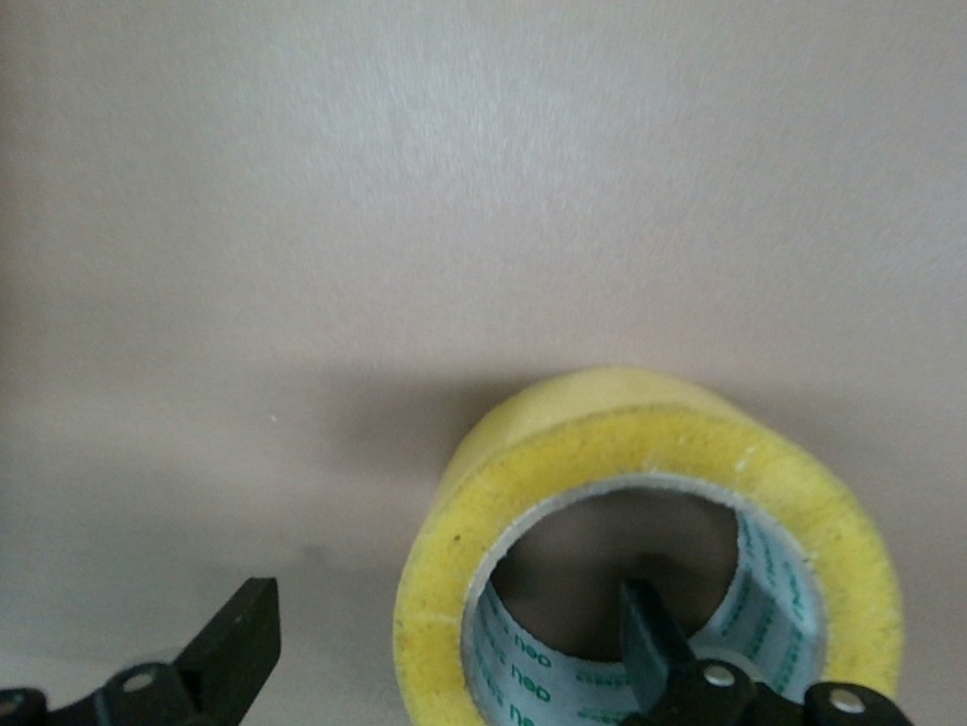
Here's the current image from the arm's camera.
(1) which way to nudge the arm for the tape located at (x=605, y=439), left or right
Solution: right
